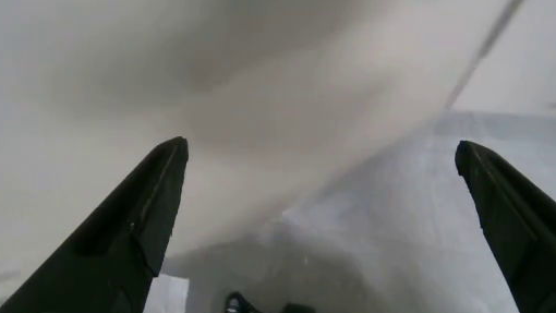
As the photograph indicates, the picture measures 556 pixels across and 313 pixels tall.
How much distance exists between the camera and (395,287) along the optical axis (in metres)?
0.620

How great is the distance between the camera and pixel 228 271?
2.330 feet

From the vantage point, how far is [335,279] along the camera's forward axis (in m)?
0.646

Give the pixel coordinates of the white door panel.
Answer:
[224,83]

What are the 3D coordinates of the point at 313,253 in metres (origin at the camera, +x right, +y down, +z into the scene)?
(0.066, 0.181, 0.656)

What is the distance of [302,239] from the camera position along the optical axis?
0.663m

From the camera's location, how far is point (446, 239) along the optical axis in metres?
0.603

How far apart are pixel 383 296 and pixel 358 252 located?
8.9 centimetres

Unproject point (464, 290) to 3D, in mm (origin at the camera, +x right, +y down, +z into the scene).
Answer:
(324, 233, 592)

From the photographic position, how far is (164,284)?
29.87 inches

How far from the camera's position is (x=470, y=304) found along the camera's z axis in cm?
59.3

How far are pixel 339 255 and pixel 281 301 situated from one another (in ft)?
0.488

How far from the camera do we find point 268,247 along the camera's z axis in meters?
0.683
